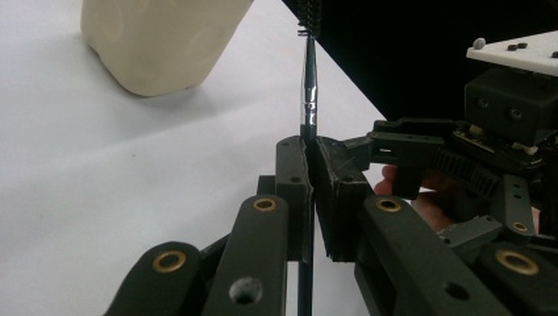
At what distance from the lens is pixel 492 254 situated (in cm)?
5.7

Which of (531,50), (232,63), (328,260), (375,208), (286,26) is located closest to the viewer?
(375,208)

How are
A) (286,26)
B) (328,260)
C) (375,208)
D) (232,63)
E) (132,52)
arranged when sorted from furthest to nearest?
(286,26)
(232,63)
(328,260)
(132,52)
(375,208)

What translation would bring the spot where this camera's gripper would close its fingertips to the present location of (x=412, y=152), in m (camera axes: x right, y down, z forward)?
(0.079, -0.006, 0.078)

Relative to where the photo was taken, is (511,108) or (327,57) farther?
(327,57)

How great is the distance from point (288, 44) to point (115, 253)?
377 mm

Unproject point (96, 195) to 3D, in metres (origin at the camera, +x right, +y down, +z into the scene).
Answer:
(-0.107, 0.022, 0.166)

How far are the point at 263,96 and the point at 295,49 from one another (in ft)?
0.522

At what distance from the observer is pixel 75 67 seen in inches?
8.02

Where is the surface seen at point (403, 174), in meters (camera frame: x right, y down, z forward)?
(0.089, 0.012, 0.205)

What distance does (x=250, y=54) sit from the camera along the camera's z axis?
1.167 feet

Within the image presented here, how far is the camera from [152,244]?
16.9cm

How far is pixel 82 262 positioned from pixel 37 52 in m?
0.149

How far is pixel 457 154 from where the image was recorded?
0.585ft

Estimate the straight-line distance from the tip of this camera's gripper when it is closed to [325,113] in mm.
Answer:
285

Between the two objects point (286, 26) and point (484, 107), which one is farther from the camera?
point (286, 26)

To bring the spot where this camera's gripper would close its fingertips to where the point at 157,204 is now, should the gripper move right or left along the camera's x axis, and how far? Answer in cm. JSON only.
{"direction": "left", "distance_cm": 8.9}

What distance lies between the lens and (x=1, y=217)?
0.447ft

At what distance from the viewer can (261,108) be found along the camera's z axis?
30.8 centimetres

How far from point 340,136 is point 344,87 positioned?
130 mm

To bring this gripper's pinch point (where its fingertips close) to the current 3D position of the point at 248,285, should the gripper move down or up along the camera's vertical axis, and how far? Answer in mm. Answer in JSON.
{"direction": "down", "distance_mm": 21}

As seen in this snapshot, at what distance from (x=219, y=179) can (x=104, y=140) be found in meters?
0.083

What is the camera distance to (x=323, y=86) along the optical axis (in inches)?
16.70

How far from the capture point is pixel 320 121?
0.366 meters

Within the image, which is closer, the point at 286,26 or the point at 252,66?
the point at 252,66

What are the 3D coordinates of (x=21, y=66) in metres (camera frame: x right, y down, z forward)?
(-0.165, -0.059, 0.182)

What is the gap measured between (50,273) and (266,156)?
177 mm
